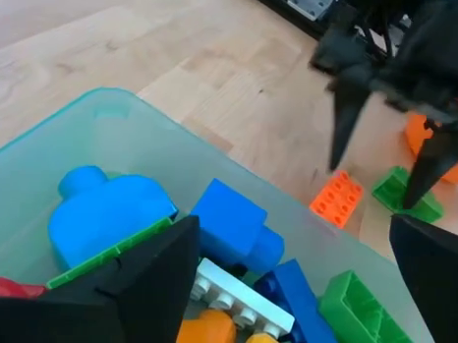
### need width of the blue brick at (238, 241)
1.5 in

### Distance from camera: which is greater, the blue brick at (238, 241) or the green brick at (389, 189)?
The green brick

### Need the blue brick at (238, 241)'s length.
2.4 in

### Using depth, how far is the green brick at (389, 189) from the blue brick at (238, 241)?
8.1 in

